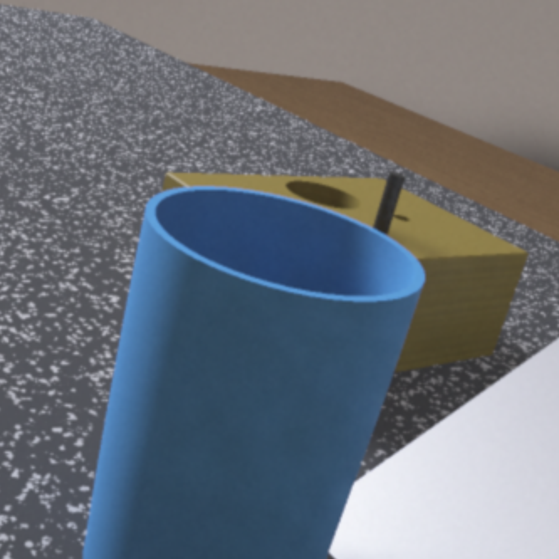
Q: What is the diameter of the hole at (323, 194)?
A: About 1.0 inches.
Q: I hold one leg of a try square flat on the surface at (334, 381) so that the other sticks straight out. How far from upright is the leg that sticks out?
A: About 89°.
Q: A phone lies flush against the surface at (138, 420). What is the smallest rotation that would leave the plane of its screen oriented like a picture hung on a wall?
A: About 2°.
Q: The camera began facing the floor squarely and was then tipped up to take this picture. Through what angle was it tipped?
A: About 69°.
